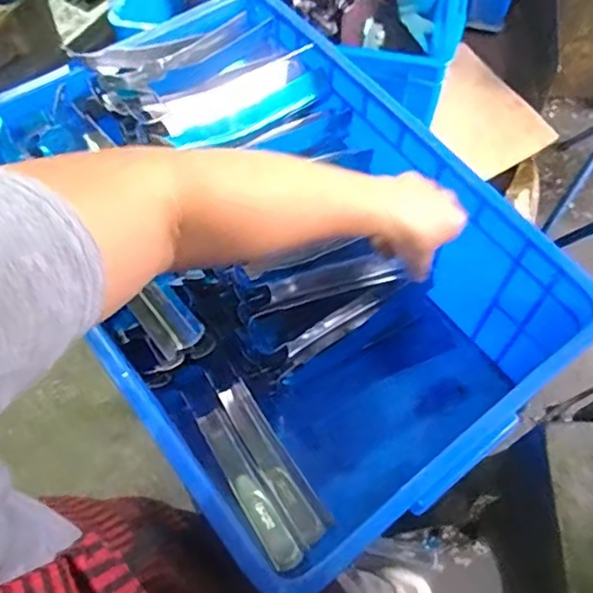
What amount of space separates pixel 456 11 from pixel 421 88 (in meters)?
0.12

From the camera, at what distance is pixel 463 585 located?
1134mm

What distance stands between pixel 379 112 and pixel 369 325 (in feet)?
0.71

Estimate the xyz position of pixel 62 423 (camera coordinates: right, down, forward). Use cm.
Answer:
(-47.7, 26.0, 125.9)

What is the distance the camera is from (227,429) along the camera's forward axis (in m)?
0.62

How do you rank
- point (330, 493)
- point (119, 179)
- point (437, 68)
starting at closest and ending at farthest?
point (119, 179) → point (330, 493) → point (437, 68)

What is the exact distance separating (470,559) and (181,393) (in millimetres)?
804

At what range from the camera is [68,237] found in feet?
0.82

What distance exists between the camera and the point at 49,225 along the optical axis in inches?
9.62

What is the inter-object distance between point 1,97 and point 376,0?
1.906 ft

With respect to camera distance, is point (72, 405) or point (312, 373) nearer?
point (312, 373)

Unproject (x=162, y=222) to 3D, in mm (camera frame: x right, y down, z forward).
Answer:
(-71, -39, 331)

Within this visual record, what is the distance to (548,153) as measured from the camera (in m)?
1.60

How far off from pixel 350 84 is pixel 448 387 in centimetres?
34.0

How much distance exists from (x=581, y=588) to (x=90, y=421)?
1051 mm

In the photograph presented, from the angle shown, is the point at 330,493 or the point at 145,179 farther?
the point at 330,493

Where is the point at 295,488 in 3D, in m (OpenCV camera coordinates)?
(-0.001, 0.194, 0.606)

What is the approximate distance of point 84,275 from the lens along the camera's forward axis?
0.830 ft

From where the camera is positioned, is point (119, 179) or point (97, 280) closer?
point (97, 280)

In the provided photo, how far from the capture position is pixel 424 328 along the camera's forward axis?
26.58 inches

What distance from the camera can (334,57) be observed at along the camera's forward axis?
2.060ft

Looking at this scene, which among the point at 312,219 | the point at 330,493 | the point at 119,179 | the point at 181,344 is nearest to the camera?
the point at 119,179

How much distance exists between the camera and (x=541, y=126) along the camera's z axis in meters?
0.95
